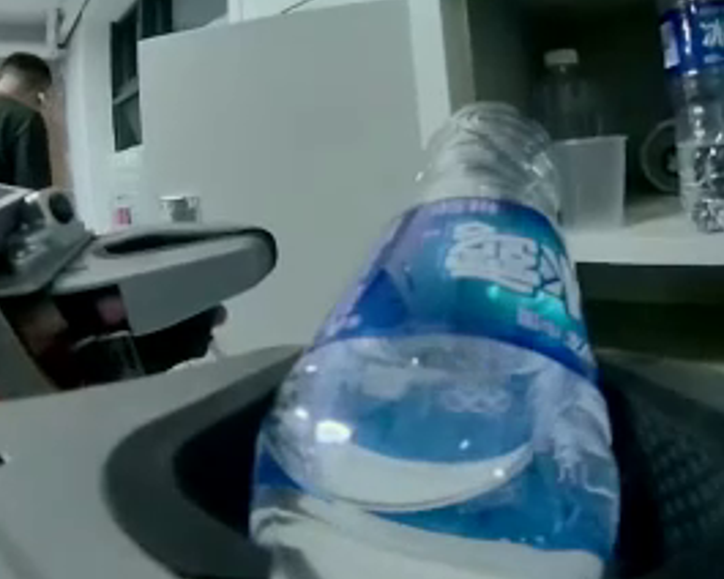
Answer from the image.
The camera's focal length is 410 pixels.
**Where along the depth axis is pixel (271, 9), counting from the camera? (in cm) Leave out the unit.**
38.7

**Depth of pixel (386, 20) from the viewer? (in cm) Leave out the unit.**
27.6

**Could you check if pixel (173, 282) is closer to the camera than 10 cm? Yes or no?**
no

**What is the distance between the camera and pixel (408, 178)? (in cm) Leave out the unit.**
31.4

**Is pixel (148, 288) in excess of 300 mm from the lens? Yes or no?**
no

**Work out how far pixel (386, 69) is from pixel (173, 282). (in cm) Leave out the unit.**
21.6

